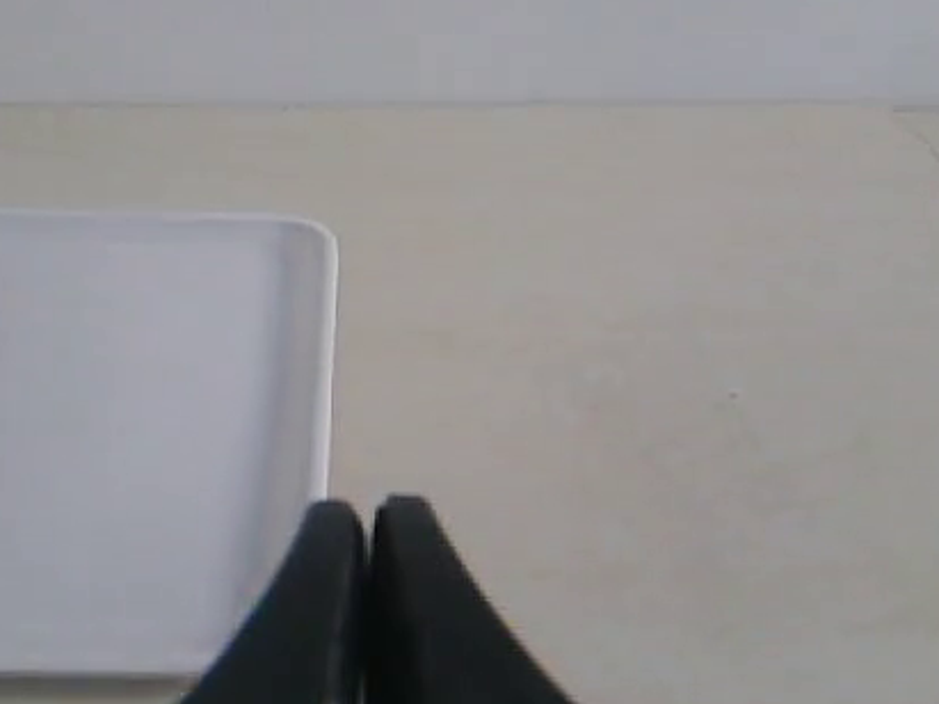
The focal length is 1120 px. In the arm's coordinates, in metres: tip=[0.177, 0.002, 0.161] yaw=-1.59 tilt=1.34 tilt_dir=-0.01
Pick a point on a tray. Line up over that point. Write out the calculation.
Tray: at (39, 419)
Spot straight below the gripper: below the picture
Error right in the picture ≈ -0.128 m
Error up in the picture ≈ 0.246 m
Picture right, in the arm's axes = (cos(yaw), sin(yaw)) = (cos(-1.59), sin(-1.59)) = (-0.019, -1.000)
Picture up, in the arm's axes = (-sin(yaw), cos(yaw)) = (1.000, -0.019)
Move = error right × picture right + error up × picture up = -0.128 × (-0.019, -1.000) + 0.246 × (1.000, -0.019) = (0.248, 0.123) m
New position = tip + move = (0.177, 0.002) + (0.248, 0.123) = (0.425, 0.125) m
Distance to move = √(0.248² + 0.123²) = 0.277 m
Lined up already (within 0.02 m)? 0.277 ≥ 0.02, so no
